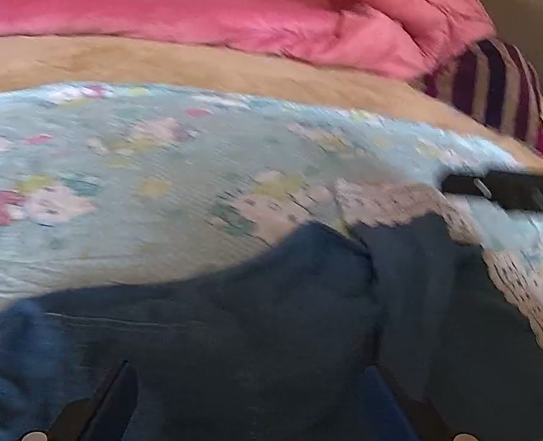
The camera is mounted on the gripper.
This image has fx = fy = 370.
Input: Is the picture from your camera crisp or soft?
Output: The picture is soft and somewhat blurry.
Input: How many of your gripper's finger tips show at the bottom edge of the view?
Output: Two finger tips
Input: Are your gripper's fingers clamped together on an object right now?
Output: No, the fingers are apart with nothing clamped between them.
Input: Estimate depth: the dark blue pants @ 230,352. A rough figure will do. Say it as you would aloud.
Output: two hundred fifteen millimetres
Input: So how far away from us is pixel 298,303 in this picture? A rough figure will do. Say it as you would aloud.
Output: two hundred sixty millimetres
